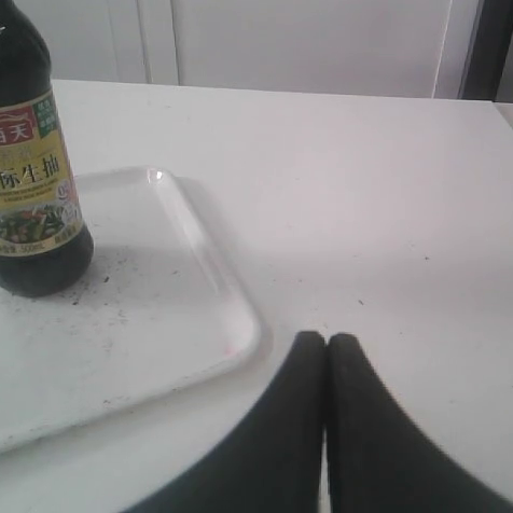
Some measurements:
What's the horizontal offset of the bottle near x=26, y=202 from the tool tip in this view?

left: 0.179 meters

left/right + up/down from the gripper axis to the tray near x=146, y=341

left: 0.112 meters, down: 0.113 meters

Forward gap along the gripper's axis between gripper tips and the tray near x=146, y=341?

0.194 meters

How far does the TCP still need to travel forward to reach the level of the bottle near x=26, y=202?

0.211 meters

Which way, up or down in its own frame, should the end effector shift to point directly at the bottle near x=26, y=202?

down

